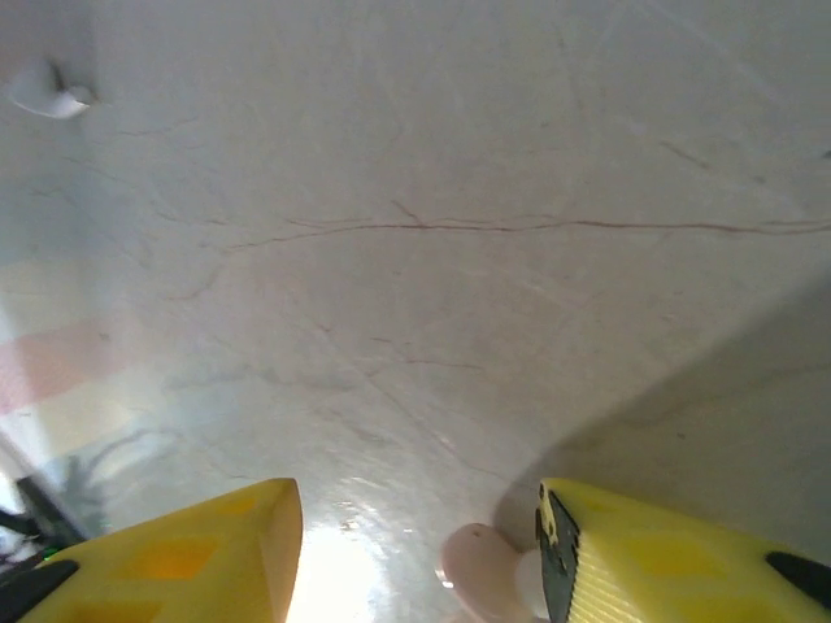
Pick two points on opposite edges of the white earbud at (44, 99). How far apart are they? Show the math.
True size ≈ 1.5 cm
Edge pixels: (34, 113), (63, 76)
Size in pixels = √((63 − 34)² + (113 − 76)²) = 47 px
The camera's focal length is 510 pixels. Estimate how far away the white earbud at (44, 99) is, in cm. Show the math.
Depth = focal length × true size ÷ size in pixels = 510 × 1.5 ÷ 47 = 16.3 cm
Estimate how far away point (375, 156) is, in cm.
9.6
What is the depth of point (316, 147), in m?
0.105
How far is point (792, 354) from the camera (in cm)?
6.6
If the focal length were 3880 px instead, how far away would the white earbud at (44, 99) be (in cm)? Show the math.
Depth = focal length × true size ÷ size in pixels = 3880 × 1.5 ÷ 47 = 123.8 cm
